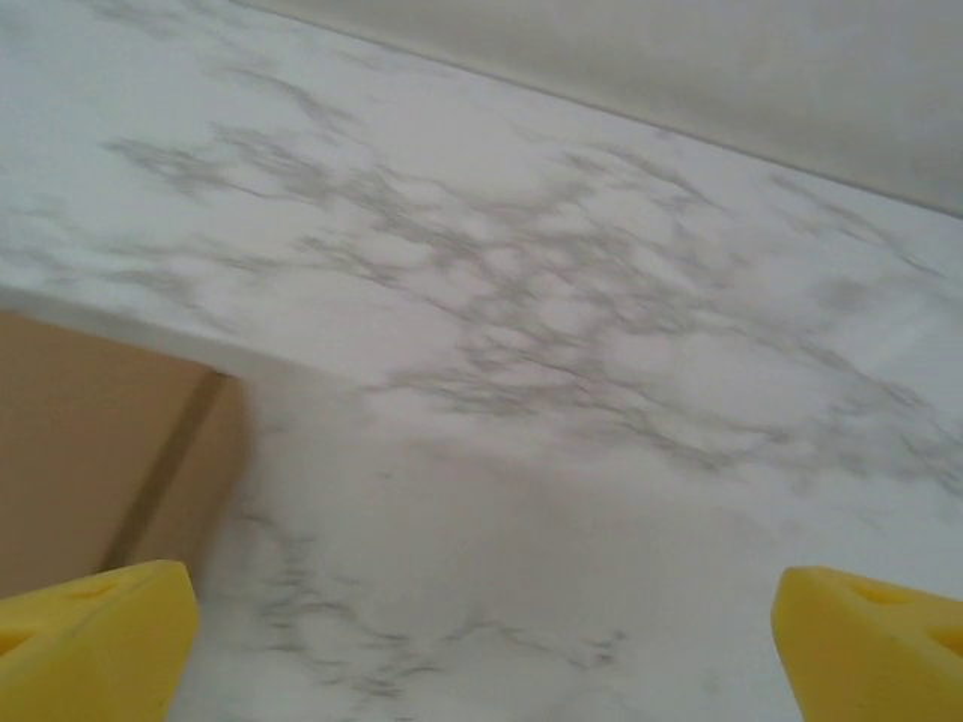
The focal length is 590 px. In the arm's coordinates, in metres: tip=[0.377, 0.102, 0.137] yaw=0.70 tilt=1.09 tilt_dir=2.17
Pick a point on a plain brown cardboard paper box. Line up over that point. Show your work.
Plain brown cardboard paper box: at (125, 439)
Going straight down, the gripper lands at: (410, 705)
Offset right in the image ≈ -0.091 m
Offset up in the image ≈ 0.056 m
Image right, in the arm's axes = (cos(yaw), sin(yaw)) = (cos(0.70), sin(0.70)) = (0.765, 0.644)
Image up, in the arm's axes = (-sin(yaw), cos(yaw)) = (-0.644, 0.765)
Move = offset right × image right + offset up × image up = -0.091 × (0.765, 0.644) + 0.056 × (-0.644, 0.765) = (-0.106, -0.016) m
New position = tip + move = (0.377, 0.102) + (-0.106, -0.016) = (0.271, 0.086) m
Length of the move = √((-0.106)² + (-0.016)²) = 0.107 m
Already lined up (within 0.02 m)? 0.107 ≥ 0.02, so no
